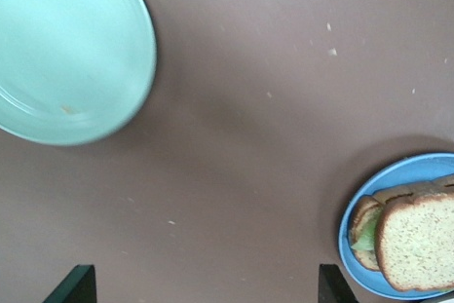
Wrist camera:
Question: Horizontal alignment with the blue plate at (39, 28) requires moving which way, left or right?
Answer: left

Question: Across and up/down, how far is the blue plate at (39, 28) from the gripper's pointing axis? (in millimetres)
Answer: 172 left, then 141 up

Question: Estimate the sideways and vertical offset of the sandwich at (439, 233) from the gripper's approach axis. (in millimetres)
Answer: 220 right, then 61 down

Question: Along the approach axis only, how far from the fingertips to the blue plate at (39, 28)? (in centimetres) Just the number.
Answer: 20.3

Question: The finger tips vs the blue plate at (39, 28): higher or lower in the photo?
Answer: lower

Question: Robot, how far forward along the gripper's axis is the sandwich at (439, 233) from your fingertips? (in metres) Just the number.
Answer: 0.210

